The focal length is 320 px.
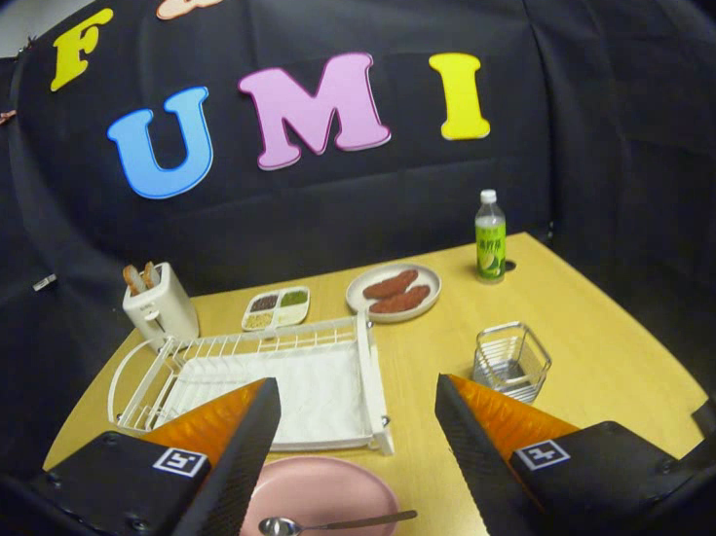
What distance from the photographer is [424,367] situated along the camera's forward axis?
0.450 meters

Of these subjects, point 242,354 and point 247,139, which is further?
point 247,139

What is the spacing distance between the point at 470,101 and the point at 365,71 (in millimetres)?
296

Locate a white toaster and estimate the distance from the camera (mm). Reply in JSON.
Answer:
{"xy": [160, 306], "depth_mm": 548}

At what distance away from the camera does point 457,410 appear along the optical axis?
11.1 cm

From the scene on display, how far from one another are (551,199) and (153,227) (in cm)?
122.3

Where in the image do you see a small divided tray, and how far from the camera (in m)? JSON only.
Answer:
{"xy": [277, 306], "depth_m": 0.680}

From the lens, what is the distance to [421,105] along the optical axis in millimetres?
705

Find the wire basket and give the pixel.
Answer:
[510, 363]

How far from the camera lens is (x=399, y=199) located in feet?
2.651

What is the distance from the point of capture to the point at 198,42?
53.1cm

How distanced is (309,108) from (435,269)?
0.535 metres

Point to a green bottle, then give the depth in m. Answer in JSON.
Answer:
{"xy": [490, 237], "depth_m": 0.555}

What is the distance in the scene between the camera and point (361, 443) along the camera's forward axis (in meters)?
0.329

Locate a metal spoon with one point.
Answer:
(330, 524)

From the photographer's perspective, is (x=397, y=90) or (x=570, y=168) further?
(x=570, y=168)

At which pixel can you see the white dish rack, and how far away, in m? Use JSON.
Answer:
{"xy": [320, 392], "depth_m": 0.442}

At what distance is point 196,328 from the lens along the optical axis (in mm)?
634

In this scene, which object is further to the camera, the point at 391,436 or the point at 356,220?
the point at 356,220

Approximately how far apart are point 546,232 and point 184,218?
1112 millimetres

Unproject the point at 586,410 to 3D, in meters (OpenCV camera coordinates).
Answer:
(0.289, 0.213, 0.285)

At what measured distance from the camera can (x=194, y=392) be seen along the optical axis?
47.7cm

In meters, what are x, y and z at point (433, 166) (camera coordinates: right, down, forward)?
(0.200, -0.303, 0.782)
